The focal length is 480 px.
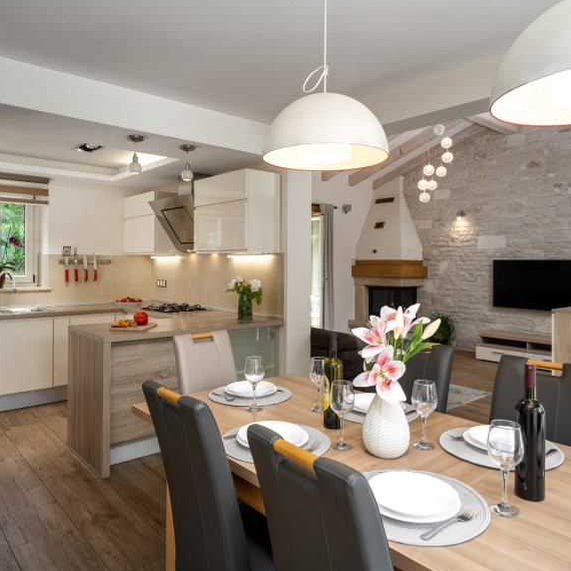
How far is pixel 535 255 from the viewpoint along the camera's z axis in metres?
6.64

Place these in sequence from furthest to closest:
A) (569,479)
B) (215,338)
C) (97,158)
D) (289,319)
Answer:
1. (97,158)
2. (289,319)
3. (215,338)
4. (569,479)

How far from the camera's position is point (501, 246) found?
7.02 metres

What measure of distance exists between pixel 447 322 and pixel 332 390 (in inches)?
254

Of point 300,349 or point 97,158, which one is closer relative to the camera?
point 300,349

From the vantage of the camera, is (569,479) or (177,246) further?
(177,246)

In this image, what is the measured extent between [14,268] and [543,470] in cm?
489

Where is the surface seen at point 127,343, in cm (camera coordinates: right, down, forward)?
(-102, 37, 309)

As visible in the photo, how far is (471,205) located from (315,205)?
2397 mm

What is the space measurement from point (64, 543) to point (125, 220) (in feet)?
13.0

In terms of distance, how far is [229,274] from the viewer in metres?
4.59

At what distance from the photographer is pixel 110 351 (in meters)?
2.97

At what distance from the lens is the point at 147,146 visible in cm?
355

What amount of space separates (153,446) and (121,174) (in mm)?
3017

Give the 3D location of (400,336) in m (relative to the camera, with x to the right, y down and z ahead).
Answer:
(0.35, 0.16, 1.46)

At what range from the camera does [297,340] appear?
155 inches

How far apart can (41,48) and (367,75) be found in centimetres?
180

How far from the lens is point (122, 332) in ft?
10.3

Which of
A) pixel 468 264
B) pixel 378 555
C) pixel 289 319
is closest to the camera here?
pixel 378 555

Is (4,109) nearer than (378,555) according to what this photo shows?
No

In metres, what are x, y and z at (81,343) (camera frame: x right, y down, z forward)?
(-1.37, 0.39, 3.20)

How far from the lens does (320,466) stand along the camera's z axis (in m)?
0.87

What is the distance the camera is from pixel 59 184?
16.8 ft
